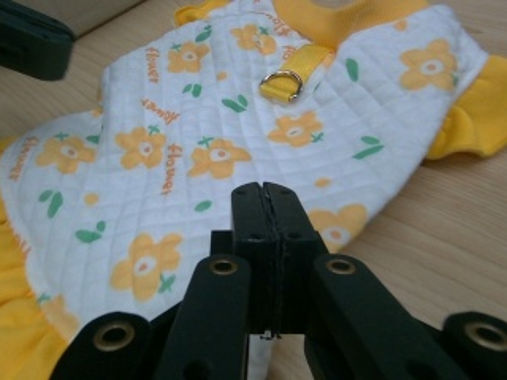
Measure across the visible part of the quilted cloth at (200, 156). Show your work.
Real size ≈ 24.6 cm
Edges: (12, 225), (485, 53)
Size in pixels = √((485 − 12)² + (225 − 53)²) = 503 px
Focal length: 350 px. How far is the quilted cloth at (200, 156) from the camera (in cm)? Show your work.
Depth = focal length × real size / size in pixels = 350 × 24.6 / 503 = 17.1 cm
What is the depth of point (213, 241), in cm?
8.7
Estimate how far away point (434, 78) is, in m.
0.160
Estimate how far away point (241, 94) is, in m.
0.197
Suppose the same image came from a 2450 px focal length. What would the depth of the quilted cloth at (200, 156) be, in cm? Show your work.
Depth = focal length × real size / size in pixels = 2450 × 24.6 / 503 = 119.8 cm
